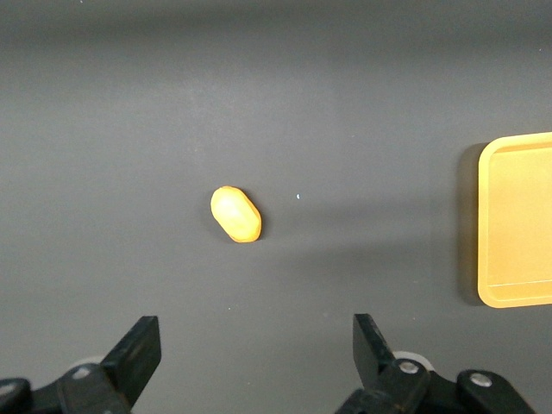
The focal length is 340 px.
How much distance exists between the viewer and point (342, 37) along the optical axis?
476 mm

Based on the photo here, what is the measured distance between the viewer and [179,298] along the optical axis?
1.829 feet

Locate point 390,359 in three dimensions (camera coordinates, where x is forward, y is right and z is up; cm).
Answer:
(11.5, 3.9, -5.1)

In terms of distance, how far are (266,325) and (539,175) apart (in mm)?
489

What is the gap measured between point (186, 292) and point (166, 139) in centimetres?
25.1

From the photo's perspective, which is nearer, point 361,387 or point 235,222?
point 235,222

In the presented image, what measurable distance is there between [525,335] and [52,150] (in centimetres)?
82.6

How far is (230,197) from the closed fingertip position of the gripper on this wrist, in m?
0.33

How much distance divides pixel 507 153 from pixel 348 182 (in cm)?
24.2

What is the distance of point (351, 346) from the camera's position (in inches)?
22.40

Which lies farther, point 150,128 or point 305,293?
point 305,293

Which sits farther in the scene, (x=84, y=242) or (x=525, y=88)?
(x=84, y=242)

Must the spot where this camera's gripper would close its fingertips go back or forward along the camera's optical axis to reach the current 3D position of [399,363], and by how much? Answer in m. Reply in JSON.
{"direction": "back", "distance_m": 0.054}

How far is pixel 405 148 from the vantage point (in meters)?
0.50

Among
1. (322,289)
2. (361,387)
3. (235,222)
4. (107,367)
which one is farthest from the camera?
(361,387)

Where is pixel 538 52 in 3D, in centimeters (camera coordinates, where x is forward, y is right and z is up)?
(47.4, 37.1, 22.6)

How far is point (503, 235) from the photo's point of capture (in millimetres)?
523

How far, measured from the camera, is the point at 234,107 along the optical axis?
0.50 metres

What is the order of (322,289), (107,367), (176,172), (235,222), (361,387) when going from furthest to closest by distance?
(361,387) → (322,289) → (176,172) → (235,222) → (107,367)

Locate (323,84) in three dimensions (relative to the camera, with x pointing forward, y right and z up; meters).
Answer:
(0.488, 0.065, 0.185)

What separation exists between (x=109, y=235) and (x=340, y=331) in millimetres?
412

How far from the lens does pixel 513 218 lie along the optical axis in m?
0.52

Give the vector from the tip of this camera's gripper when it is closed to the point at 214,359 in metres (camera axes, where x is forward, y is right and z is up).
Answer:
(0.414, -0.101, -0.196)

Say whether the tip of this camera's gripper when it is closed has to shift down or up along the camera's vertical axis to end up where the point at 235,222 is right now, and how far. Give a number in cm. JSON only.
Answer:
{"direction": "up", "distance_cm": 4.6}

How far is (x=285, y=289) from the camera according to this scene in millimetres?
551

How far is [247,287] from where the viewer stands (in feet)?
1.81

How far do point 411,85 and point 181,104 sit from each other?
341 millimetres
